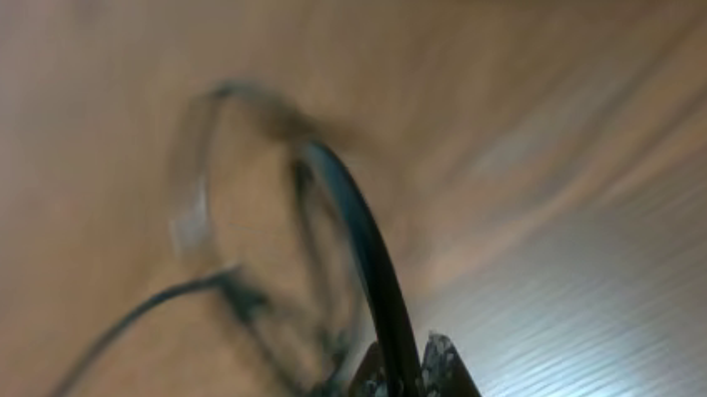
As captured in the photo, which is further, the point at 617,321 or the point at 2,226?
the point at 2,226

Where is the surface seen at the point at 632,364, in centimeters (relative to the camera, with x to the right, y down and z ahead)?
(13.0, 7.7, 24.2)

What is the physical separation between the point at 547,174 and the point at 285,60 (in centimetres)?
14.7

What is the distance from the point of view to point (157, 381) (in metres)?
0.34

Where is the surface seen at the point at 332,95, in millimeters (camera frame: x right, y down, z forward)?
(-10, -53, 282)

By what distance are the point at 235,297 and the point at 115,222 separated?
0.09m

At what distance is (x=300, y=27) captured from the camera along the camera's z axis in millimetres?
285

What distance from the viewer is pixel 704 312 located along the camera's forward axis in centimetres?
23.0

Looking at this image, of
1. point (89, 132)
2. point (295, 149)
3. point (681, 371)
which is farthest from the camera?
point (89, 132)

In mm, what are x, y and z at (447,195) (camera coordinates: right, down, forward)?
(47, -1, 265)

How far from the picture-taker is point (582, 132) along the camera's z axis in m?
0.24

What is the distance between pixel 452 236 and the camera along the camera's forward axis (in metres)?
0.27

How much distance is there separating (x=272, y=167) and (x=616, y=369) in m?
0.20

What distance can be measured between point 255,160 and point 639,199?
195 millimetres

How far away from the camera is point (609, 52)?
0.23 meters

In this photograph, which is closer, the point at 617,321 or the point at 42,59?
the point at 617,321

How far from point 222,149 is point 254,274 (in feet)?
0.23

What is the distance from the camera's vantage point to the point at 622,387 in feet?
0.80

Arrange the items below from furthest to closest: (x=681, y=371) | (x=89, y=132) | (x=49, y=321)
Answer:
(x=49, y=321) → (x=89, y=132) → (x=681, y=371)

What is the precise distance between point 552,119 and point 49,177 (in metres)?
0.30

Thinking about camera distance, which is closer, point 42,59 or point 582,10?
point 582,10

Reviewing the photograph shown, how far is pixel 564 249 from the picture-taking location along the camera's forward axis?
0.25m

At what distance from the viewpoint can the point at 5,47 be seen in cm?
35.4
